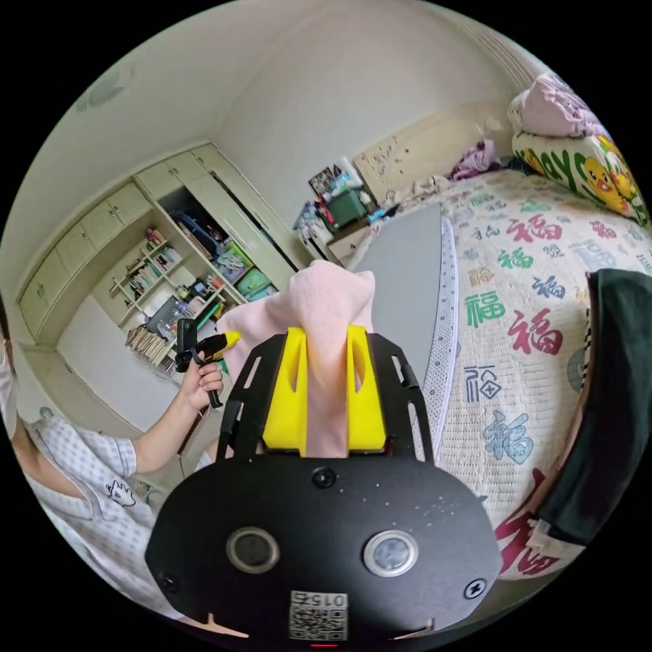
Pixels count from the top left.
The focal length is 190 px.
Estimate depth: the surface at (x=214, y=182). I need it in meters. around 2.0 m
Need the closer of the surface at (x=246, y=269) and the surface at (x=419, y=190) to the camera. the surface at (x=419, y=190)
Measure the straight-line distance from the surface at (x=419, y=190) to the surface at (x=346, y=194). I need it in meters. around 0.8 m
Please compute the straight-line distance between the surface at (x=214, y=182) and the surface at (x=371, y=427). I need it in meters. around 3.3 m
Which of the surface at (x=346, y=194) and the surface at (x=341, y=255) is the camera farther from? the surface at (x=341, y=255)
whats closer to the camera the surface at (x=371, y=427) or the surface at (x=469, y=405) the surface at (x=371, y=427)
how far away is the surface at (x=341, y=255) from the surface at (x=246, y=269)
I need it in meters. around 1.3 m
